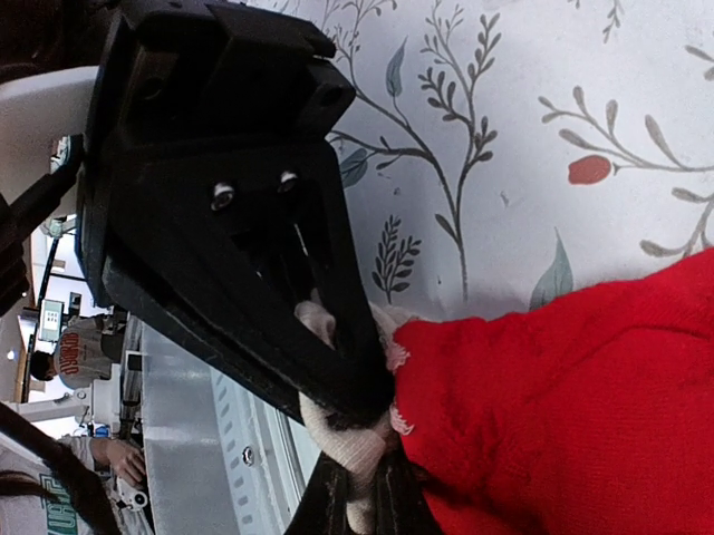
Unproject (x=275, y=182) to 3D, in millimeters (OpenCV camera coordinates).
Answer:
(-20, -20, 90)

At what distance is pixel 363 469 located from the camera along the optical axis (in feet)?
0.255

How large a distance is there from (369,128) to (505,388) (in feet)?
0.353

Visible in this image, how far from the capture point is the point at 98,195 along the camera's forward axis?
0.241 feet

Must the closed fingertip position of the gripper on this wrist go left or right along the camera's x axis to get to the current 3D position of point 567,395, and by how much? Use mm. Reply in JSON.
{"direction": "right", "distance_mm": 36}

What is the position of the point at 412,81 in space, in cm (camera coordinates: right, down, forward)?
(1.9, -6.5, 12.5)

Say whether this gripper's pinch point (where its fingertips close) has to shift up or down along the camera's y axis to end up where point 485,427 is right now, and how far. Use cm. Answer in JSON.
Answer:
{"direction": "up", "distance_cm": 1.9}

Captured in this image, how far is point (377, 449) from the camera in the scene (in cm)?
8.1

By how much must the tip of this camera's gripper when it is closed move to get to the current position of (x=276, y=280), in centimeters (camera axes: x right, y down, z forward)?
(-2.6, -4.8, 2.0)

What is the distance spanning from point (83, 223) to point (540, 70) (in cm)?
13.4

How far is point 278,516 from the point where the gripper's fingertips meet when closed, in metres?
0.089

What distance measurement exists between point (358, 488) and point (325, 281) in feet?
0.173

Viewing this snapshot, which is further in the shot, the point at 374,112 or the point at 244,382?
the point at 374,112

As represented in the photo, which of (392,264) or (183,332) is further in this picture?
(392,264)

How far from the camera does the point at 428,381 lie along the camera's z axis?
79 mm

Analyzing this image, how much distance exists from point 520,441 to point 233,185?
0.264 feet

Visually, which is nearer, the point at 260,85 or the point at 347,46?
the point at 260,85

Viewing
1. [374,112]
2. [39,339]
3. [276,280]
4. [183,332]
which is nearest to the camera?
[183,332]

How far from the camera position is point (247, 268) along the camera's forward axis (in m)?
0.076

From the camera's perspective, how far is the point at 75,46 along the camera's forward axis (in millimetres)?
88

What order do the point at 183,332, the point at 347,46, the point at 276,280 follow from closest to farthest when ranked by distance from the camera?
the point at 183,332 < the point at 276,280 < the point at 347,46

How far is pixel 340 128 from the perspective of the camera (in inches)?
6.21

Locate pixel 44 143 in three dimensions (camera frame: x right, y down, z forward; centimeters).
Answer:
(-7.6, -2.9, 6.7)

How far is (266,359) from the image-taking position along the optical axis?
0.079m

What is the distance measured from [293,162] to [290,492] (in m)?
0.133

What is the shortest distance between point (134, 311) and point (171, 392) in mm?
298

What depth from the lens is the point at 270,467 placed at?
156mm
